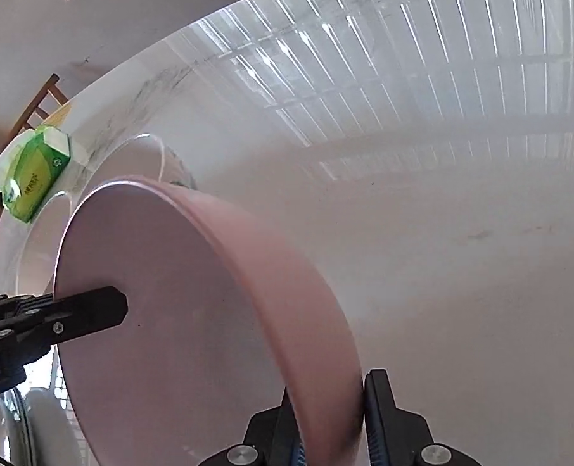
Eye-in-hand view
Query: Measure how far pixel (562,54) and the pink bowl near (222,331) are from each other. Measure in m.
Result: Approximately 0.269 meters.
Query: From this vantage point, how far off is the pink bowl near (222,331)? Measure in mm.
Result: Estimated at 170 millimeters.
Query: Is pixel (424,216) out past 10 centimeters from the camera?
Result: Yep.
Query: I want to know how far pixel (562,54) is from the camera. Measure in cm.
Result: Somewhere near 19.3 centimeters.
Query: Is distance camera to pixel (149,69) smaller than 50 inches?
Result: Yep.
